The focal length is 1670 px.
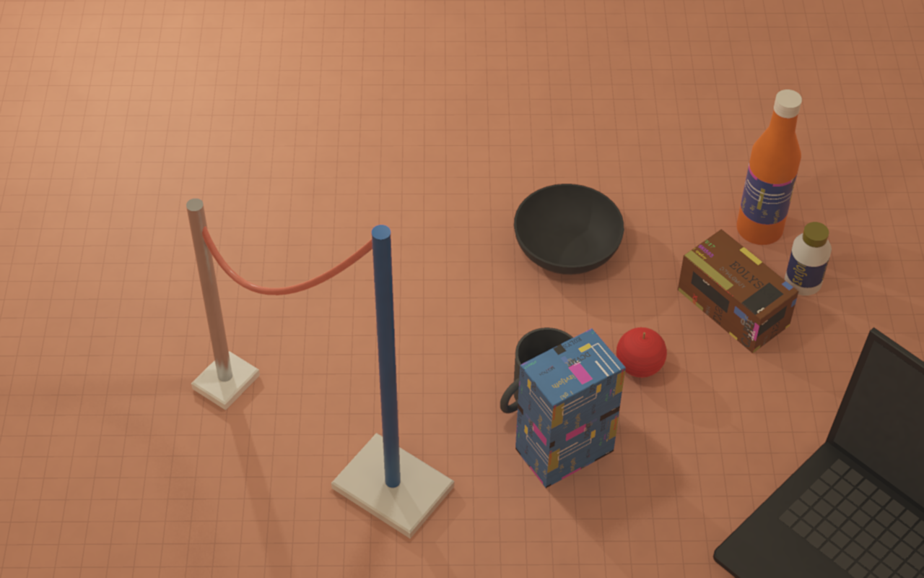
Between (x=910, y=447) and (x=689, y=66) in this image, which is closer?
(x=910, y=447)

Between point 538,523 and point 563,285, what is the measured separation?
1.127 feet

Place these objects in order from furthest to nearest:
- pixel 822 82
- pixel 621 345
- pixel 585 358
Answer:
pixel 822 82, pixel 621 345, pixel 585 358

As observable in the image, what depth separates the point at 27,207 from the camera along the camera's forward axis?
2.148m

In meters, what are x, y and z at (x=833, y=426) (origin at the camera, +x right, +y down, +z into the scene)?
(0.423, 0.156, 1.898)

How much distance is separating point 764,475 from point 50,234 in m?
0.939

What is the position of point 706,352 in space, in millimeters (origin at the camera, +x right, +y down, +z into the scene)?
(295, 76, 2012)

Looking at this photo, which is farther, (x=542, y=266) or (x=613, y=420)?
(x=542, y=266)

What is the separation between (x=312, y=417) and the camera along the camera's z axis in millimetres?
1948

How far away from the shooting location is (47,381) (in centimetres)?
197.7

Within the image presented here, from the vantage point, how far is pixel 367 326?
6.666 ft

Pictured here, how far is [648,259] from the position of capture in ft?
6.894

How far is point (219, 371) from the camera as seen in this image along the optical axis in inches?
76.66

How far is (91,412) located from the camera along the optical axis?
76.78 inches

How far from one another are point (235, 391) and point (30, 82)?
61.9 cm

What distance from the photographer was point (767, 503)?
1.867 metres

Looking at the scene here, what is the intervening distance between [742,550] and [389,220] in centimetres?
63.0

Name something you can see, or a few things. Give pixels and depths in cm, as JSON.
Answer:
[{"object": "box", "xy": [569, 407], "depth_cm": 178.3}, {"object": "bowl", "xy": [568, 228], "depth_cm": 212.7}]
